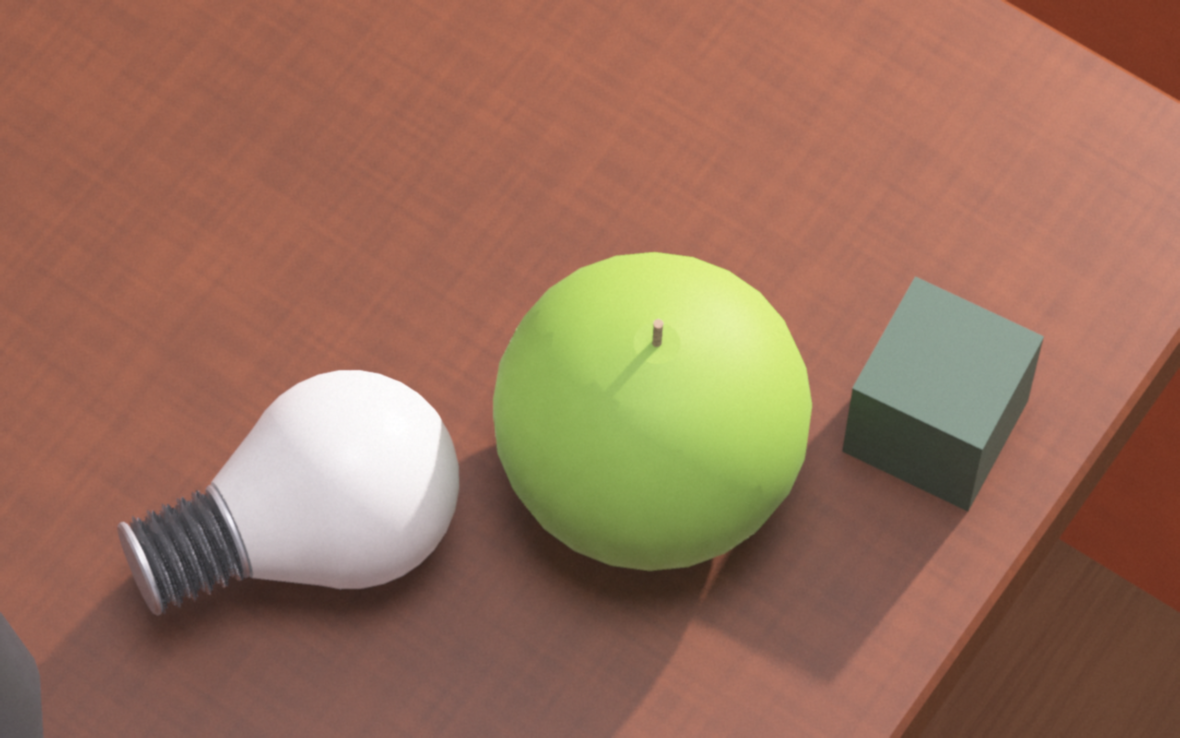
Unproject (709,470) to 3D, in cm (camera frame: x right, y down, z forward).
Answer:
(2.9, 2.5, 106.0)

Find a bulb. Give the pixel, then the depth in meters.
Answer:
(309, 496), 1.069 meters

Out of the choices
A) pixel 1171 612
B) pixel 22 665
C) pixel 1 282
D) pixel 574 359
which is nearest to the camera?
pixel 22 665

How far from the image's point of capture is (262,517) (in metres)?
1.073

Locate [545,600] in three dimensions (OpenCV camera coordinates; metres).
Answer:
(-0.011, 0.059, 1.111)

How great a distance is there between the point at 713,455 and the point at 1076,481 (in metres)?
0.120

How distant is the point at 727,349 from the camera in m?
1.064

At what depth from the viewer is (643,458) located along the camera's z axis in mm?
1057

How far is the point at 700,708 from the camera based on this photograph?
43.22 inches

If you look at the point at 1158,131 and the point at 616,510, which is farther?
the point at 1158,131

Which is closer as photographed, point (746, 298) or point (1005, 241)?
point (746, 298)

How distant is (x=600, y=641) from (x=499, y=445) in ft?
0.194

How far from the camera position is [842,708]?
1.099m

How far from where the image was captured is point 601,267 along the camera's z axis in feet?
3.558

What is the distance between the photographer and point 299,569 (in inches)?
42.51

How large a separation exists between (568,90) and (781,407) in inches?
5.85

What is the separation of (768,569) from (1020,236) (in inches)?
4.74

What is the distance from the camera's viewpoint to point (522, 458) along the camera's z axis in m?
1.074
